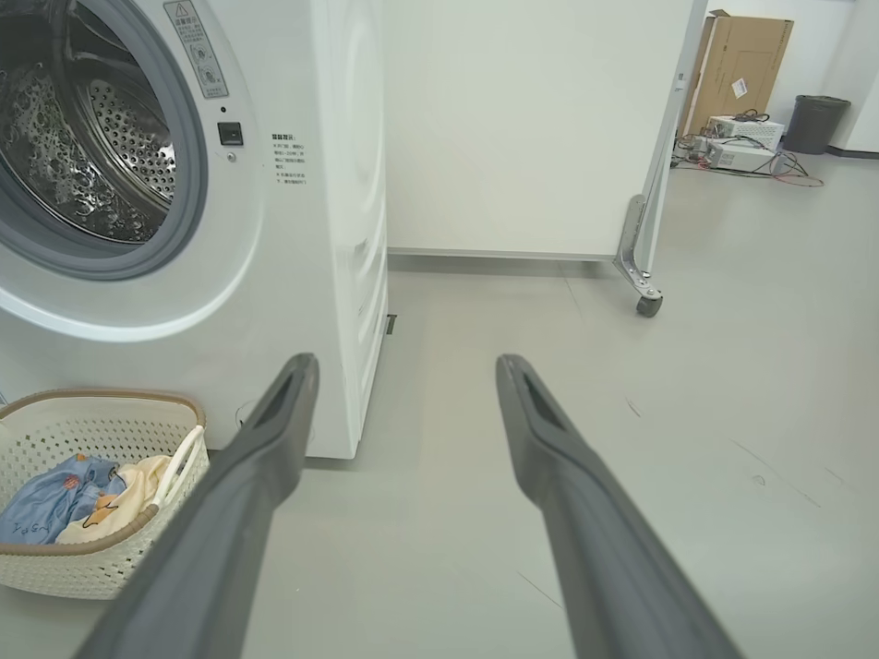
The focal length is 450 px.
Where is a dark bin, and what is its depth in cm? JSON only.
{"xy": [818, 113], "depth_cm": 228.0}
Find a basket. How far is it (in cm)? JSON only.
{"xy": [125, 426], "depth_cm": 62.1}
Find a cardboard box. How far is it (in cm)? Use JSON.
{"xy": [744, 41], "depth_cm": 234.4}
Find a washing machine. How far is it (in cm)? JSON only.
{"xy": [182, 171], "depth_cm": 44.9}
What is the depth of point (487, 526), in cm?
59.5
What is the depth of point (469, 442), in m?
0.72
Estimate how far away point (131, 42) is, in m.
0.39
